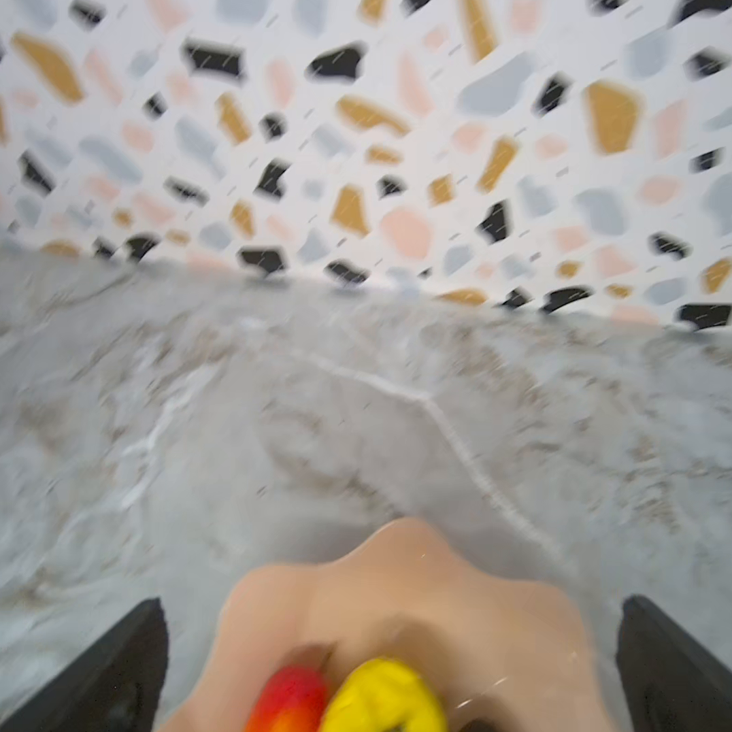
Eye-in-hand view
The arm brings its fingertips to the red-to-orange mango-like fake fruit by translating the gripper 5.6 cm to the left, 16.6 cm down and 6.2 cm forward.
